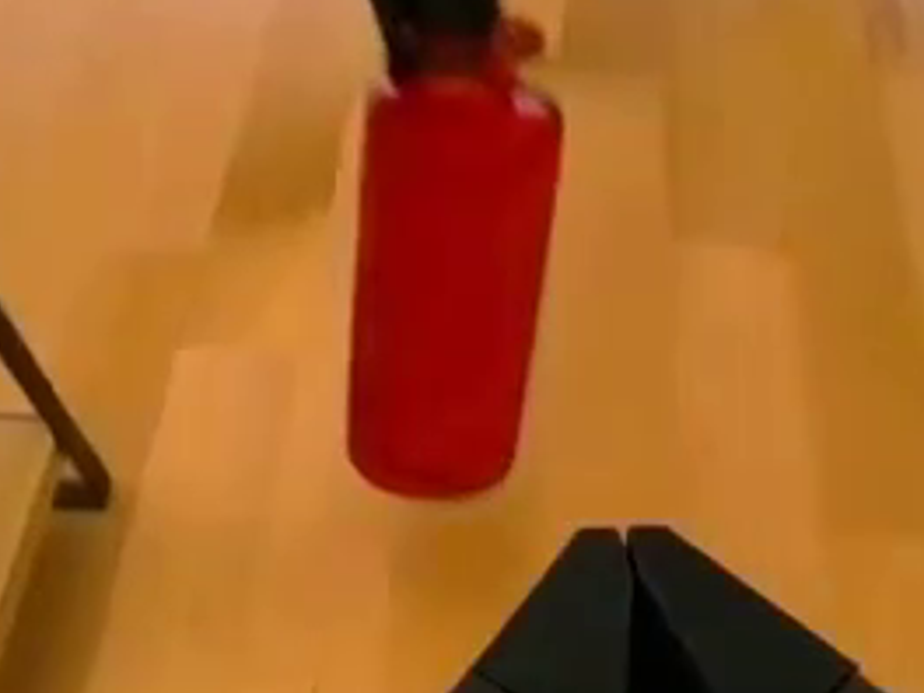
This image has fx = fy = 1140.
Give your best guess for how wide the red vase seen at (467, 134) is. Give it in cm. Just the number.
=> 4.8
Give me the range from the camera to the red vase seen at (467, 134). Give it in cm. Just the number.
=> 27.5
